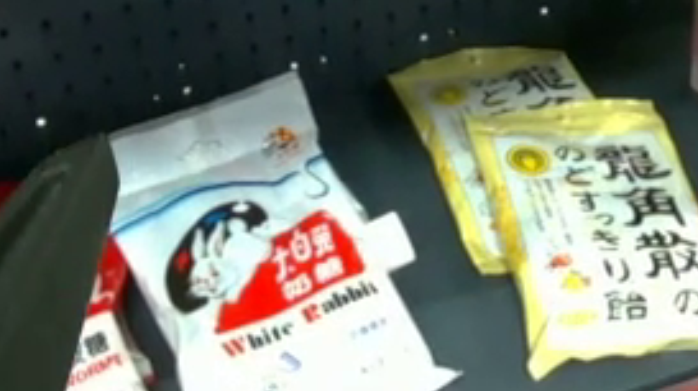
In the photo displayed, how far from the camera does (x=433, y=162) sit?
55.3 cm

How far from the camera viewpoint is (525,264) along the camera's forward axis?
1.546 feet

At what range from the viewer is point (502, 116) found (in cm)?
55.3

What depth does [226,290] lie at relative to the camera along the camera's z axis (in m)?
0.44

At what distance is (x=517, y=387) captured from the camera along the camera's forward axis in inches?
17.46

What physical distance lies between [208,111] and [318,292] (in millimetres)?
134

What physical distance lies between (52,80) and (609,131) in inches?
14.10

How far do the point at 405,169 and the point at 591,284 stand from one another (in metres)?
0.15

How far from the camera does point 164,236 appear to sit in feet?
1.50

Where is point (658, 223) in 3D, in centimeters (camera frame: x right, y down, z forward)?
(18.3, 1.7, 48.8)

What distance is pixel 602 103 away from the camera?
0.56 meters

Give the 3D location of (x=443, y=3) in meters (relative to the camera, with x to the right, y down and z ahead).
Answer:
(0.067, -0.133, 0.586)

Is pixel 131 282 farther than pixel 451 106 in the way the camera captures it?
No

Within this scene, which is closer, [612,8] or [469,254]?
[469,254]

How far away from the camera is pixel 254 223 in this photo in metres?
0.47

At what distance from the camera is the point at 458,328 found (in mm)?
468

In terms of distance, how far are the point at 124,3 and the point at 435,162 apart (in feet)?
0.71

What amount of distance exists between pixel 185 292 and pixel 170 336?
2.5cm

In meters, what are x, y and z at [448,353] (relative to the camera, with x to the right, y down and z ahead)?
(0.055, 0.087, 0.458)

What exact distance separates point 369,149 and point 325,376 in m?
0.19

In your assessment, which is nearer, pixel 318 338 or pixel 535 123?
pixel 318 338
